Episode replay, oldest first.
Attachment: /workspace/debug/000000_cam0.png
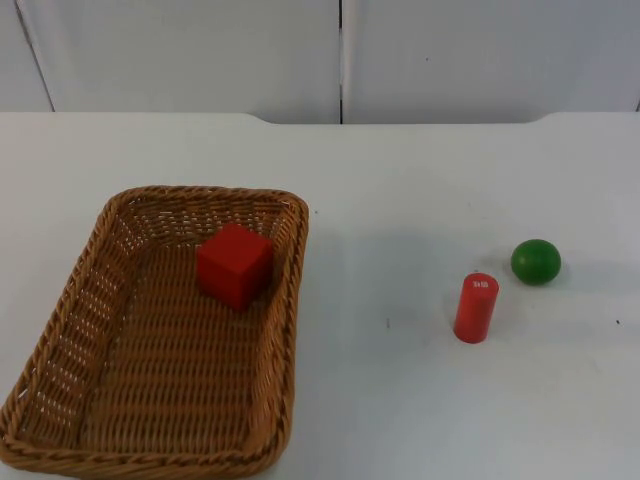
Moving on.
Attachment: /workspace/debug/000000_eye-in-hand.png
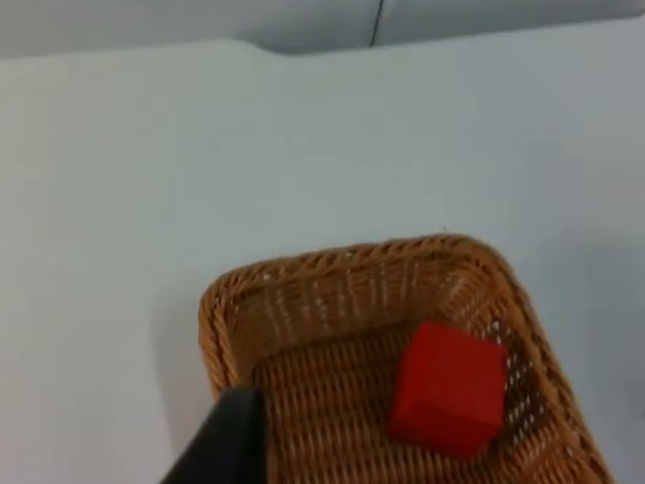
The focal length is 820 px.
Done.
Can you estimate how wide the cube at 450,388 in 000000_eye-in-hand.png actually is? 6.2 cm
